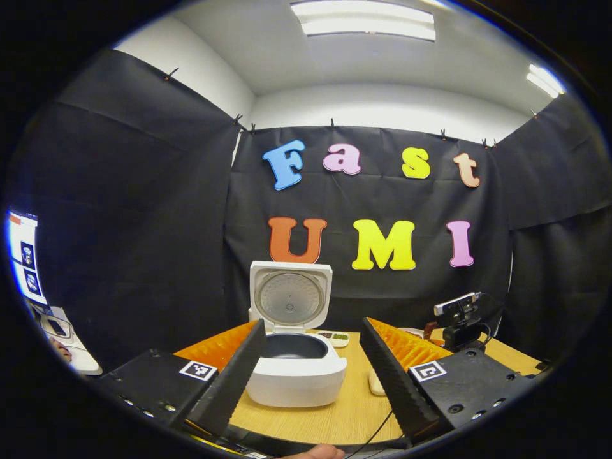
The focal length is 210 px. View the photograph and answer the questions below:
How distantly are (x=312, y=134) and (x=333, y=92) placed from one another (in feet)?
3.370

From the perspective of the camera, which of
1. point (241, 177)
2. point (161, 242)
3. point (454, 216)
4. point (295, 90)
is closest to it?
point (161, 242)

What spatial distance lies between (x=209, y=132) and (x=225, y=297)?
3.315 feet

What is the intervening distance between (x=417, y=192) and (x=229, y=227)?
1.028 meters

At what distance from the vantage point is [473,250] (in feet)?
2.689

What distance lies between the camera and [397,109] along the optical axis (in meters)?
1.413

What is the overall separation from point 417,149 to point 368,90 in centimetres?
118.1

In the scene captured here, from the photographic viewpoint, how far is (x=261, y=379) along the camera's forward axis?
0.274 m

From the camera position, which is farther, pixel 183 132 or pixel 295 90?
pixel 295 90

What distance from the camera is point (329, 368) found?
30.5 centimetres

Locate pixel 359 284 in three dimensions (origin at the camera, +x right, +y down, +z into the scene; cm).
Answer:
(25.4, 30.2, 92.3)

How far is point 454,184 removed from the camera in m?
0.894

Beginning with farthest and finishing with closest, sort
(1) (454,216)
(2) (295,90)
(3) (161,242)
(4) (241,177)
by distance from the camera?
(2) (295,90)
(4) (241,177)
(1) (454,216)
(3) (161,242)

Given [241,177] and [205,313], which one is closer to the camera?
[205,313]

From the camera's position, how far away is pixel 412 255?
0.907m

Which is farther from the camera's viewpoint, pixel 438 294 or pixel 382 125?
pixel 382 125

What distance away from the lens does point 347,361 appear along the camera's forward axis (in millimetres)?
530

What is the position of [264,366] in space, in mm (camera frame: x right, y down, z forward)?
(-87, 301, 305)

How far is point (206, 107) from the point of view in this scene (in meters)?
0.830

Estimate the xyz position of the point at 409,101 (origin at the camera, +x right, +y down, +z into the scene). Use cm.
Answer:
(96.0, -141.2, 139.4)

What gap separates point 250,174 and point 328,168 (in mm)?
445

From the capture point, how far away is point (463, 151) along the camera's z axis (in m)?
0.911

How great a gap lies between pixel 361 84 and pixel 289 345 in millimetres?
2473
